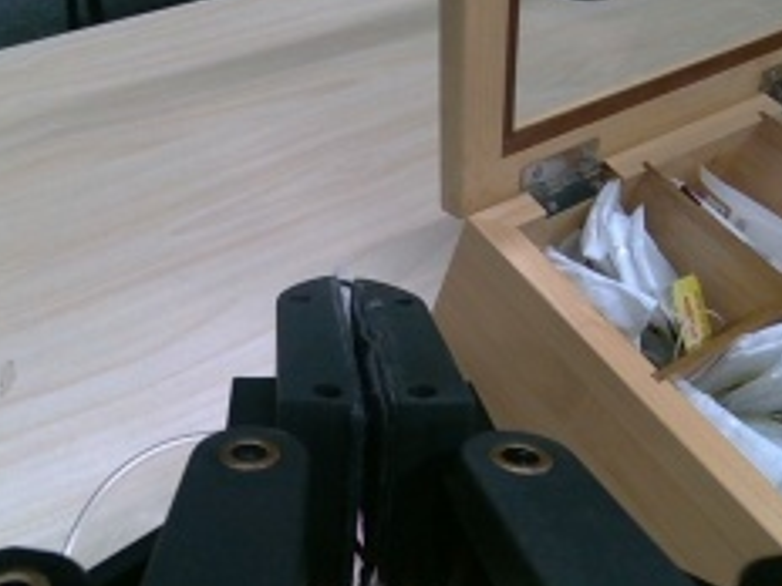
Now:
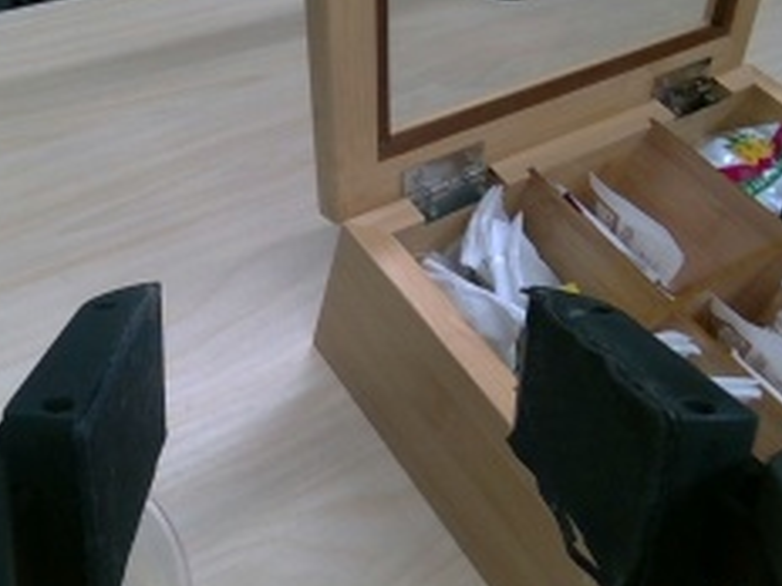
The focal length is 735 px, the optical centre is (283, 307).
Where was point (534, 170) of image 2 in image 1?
[648, 164]
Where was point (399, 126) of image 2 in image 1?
[521, 123]
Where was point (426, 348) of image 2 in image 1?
[557, 337]
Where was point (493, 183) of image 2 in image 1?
[609, 177]
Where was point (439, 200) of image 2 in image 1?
[557, 195]
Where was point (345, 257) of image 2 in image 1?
[468, 251]
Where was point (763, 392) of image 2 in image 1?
out of view
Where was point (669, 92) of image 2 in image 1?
[776, 86]
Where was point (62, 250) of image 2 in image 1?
[174, 251]
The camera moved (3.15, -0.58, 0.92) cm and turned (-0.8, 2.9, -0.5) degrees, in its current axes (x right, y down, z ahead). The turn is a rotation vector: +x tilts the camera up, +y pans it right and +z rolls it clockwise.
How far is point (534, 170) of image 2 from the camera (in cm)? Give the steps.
Match in image 1: (648, 164)
Lens distortion: small
Corrected for the turn = (648, 164) rotated by (0.8, -2.9, 0.5) degrees = (605, 160)
Parallax in x = 605 - 534 = 71 px
Pixels from centre = 605 - 283 = 322 px
Depth = (focal length * move right - pixels from centre * move ahead) / parallax = (735 * 3.15 - 322 * 0.92) / 71 = (2315.25 - 296.24) / 71 = 2019.01 / 71 = 28.4 cm
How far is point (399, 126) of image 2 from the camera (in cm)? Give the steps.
Match in image 1: (521, 123)
Lens distortion: small
Corrected for the turn = (521, 123) rotated by (0.8, -2.9, 0.5) degrees = (483, 117)
Parallax in x = 483 - 399 = 84 px
Pixels from centre = 483 - 283 = 200 px
Depth = (focal length * move right - pixels from centre * move ahead) / parallax = (735 * 3.15 - 200 * 0.92) / 84 = (2315.25 - 184) / 84 = 2131.25 / 84 = 25.4 cm
